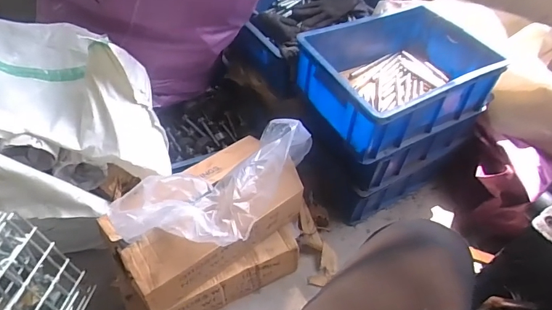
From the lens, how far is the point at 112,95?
0.738 meters

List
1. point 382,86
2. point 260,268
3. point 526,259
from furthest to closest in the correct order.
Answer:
1. point 382,86
2. point 260,268
3. point 526,259

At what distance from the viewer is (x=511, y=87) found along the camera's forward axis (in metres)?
1.011

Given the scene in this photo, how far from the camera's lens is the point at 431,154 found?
105.9 cm

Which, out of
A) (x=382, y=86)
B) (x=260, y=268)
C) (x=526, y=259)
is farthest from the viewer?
(x=382, y=86)

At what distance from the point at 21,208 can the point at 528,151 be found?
1124 mm

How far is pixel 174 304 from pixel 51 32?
1.950ft

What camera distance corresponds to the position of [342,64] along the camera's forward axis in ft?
3.351

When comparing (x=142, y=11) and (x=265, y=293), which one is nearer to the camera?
(x=142, y=11)

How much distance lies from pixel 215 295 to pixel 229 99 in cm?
56.8

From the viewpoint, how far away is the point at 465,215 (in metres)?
1.096

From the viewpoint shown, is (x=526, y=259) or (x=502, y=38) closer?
(x=526, y=259)

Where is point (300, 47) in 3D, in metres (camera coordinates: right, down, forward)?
(0.054, -0.239, 0.900)

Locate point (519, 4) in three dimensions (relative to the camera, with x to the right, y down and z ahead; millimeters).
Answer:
(756, -468, 1248)

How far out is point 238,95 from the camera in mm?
1196

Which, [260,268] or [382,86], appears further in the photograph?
[382,86]

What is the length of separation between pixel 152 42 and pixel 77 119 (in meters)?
0.240

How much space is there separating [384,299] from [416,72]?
30.15 inches

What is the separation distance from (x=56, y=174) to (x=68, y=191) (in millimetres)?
38

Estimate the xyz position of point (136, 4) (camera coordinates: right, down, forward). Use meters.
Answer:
(-0.275, -0.297, 0.808)

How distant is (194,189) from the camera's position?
741 millimetres

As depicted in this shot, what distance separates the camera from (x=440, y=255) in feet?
1.441

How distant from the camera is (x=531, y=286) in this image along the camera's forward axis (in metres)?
0.669
